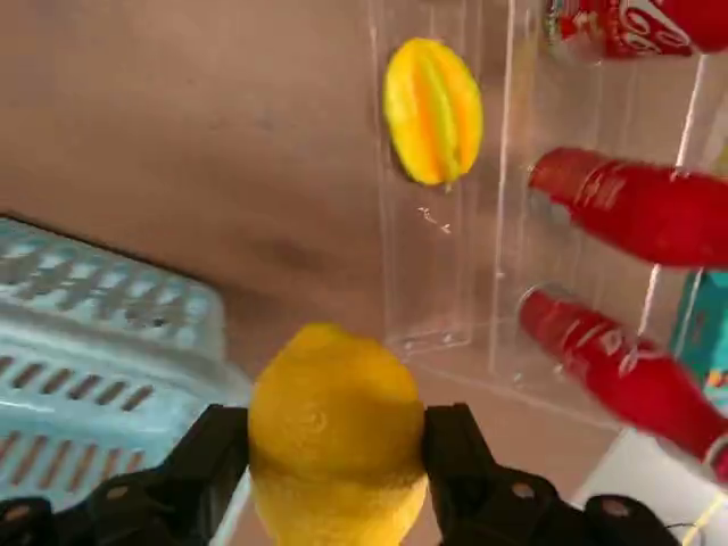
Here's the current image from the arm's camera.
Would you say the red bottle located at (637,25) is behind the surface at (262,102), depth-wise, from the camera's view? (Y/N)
N

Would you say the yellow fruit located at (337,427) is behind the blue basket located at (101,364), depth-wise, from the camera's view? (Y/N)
N

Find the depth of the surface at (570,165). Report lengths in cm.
28.1

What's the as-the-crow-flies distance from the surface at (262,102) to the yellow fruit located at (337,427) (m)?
0.288

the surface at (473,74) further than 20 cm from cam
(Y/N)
Y

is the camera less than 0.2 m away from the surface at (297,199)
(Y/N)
N

